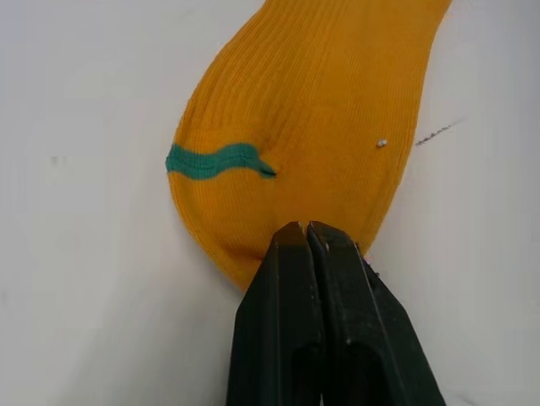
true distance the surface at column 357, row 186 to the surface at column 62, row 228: 89mm
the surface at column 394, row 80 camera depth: 122mm
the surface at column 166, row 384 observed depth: 84mm
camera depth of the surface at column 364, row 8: 137mm
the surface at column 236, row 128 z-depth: 111mm
